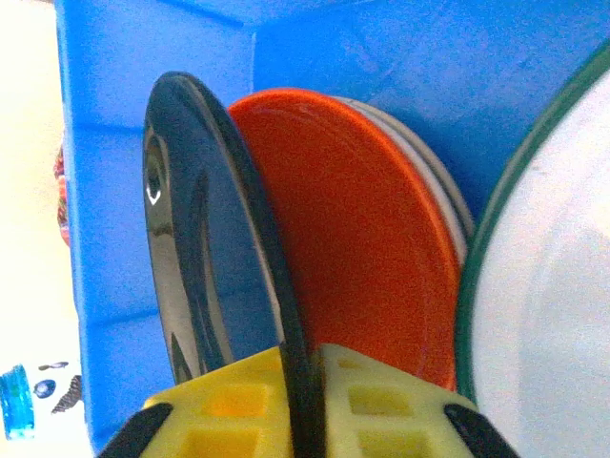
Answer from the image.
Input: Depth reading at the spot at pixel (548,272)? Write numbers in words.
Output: nine centimetres
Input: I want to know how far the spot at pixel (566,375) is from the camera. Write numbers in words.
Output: ten centimetres
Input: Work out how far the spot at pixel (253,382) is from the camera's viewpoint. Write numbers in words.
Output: seven centimetres
